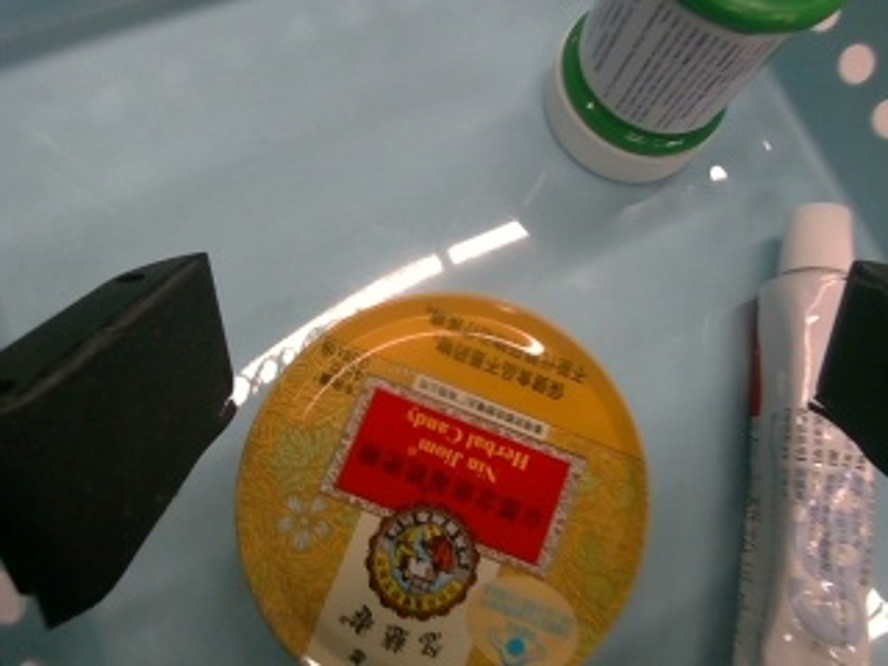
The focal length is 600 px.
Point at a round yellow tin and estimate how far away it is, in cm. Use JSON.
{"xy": [445, 473], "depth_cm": 10.3}
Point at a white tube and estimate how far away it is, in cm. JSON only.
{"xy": [811, 492], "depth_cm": 11.4}
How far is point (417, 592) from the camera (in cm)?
9.8
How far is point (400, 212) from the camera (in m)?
0.14
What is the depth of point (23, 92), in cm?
13.5
